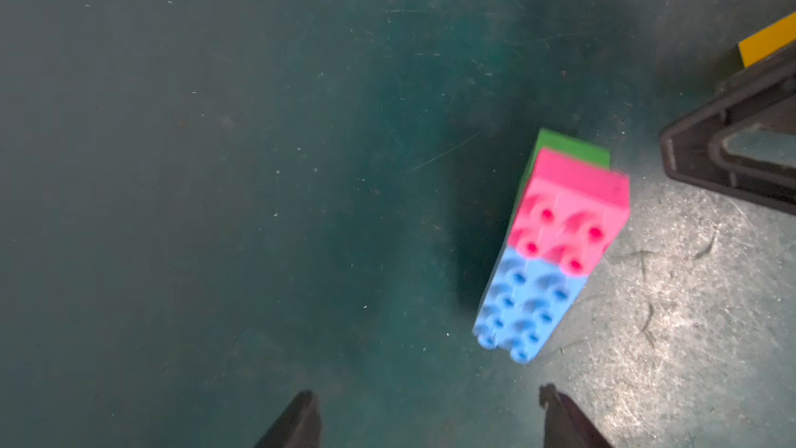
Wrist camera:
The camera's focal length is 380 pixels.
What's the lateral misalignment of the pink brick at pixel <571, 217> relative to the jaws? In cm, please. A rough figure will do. 5cm right
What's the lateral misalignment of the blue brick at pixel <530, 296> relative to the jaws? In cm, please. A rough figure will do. 4cm right
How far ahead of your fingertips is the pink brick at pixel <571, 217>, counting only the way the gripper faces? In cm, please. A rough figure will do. about 5cm
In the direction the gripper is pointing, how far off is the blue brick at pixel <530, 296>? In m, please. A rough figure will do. about 0.06m
